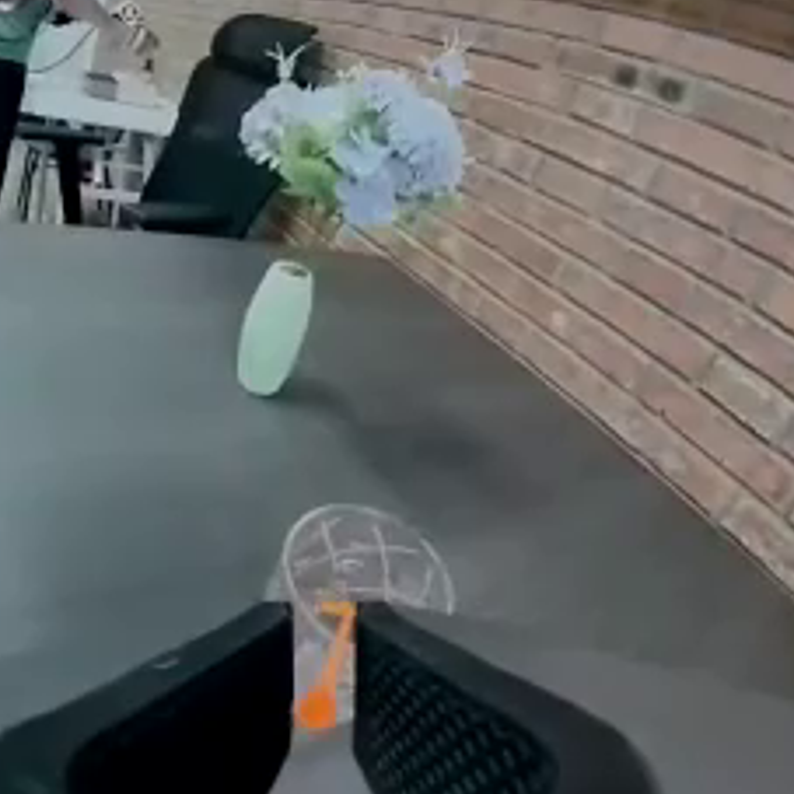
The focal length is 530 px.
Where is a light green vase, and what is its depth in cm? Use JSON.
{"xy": [274, 334], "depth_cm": 47.3}
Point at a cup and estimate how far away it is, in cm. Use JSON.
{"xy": [365, 568], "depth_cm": 28.3}
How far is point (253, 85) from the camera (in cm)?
126.4
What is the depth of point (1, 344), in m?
0.42
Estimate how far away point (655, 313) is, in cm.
62.7
